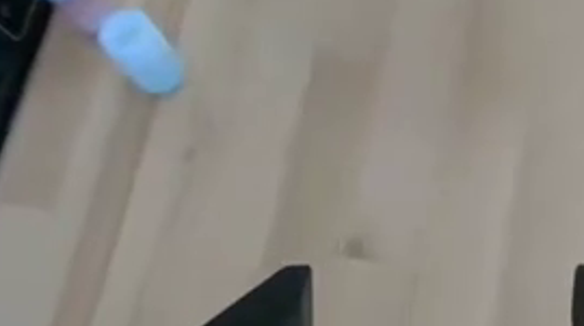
Question: how wide would u say the white bottle at x=130, y=42 is
Report lengths in centimeters. Round it. Tell me briefly.
Answer: The span of the white bottle at x=130, y=42 from edge to edge is 3 cm.

Question: distance from camera to the white bottle at x=130, y=42 in centimeters? Round it. Tell me briefly.
Answer: The depth of the white bottle at x=130, y=42 is 41 cm.

